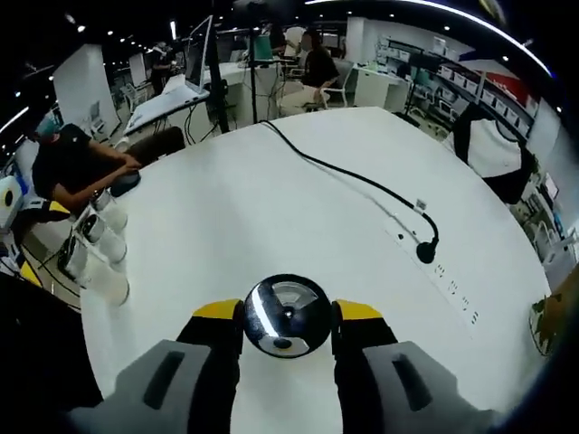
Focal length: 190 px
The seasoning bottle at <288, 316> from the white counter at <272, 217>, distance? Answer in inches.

8.4 inches

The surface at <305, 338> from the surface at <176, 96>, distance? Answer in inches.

27.9 inches

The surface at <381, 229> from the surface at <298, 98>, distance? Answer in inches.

69.1 inches

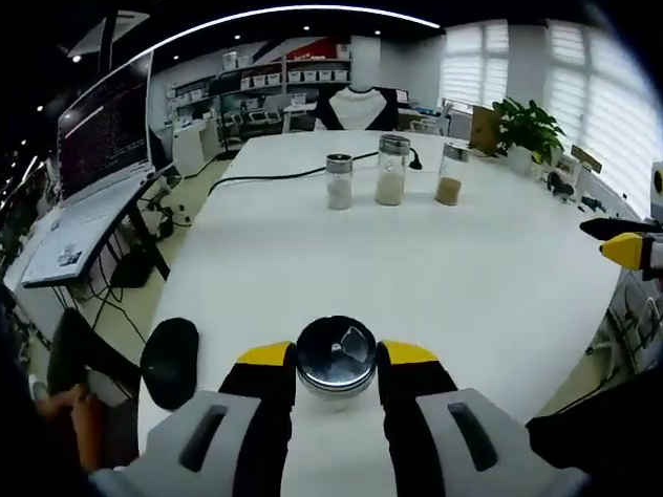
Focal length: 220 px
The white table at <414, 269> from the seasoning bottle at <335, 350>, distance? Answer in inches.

7.8 inches

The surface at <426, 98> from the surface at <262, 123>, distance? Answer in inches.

129.7 inches

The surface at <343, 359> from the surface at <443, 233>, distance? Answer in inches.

11.9 inches

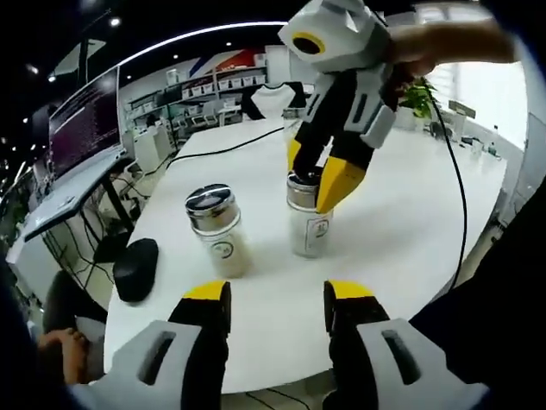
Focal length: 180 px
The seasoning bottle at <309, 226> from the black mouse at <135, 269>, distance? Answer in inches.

8.1 inches

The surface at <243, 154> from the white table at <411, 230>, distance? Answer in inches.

17.7 inches

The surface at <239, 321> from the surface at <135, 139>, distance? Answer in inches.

138.3 inches

